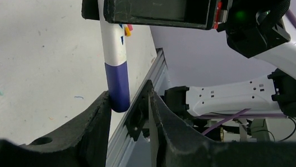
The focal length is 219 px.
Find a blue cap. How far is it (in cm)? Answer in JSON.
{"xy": [117, 87], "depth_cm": 12.6}
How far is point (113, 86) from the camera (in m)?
0.127
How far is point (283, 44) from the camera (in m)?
0.287
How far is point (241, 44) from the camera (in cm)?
27.1
